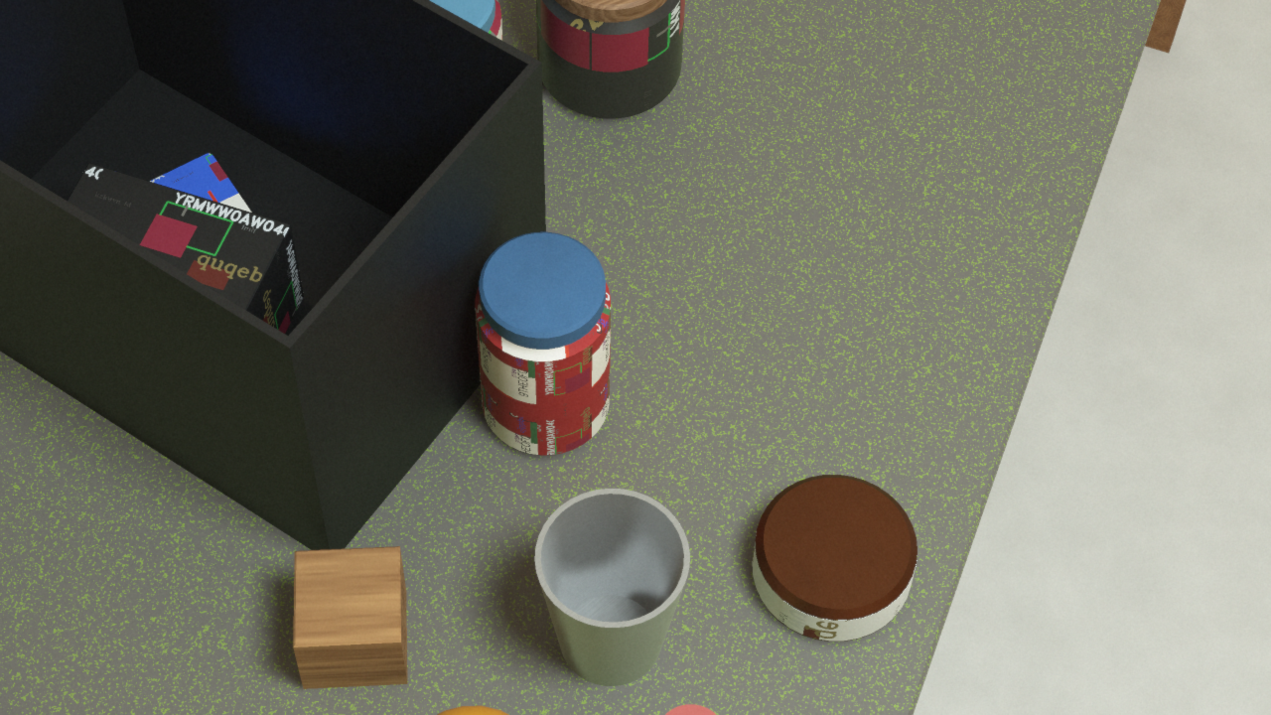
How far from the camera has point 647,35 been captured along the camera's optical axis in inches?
55.24

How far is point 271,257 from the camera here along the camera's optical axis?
52.01 inches

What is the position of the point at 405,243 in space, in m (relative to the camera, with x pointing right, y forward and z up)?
(-0.110, 1.180, 0.054)

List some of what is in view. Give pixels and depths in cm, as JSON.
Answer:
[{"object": "cup", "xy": [612, 581], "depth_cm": 129.2}, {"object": "can", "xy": [834, 557], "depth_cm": 128.1}]

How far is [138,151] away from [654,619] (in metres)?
0.462

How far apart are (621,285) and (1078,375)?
83.7 cm

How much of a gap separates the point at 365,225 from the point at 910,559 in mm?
376

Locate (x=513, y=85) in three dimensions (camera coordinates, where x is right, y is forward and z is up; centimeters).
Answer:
(-5.9, 120.5, 13.3)

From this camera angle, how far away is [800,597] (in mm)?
1269

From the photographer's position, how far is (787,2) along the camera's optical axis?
4.978 feet

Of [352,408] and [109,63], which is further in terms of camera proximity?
[109,63]

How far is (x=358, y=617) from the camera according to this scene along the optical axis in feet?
4.063

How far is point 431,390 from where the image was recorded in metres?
1.311

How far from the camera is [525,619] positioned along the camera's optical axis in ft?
4.260

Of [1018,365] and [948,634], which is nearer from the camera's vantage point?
[1018,365]

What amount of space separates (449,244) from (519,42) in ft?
0.990

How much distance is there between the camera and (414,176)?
1372 millimetres

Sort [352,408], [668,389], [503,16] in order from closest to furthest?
[352,408]
[668,389]
[503,16]
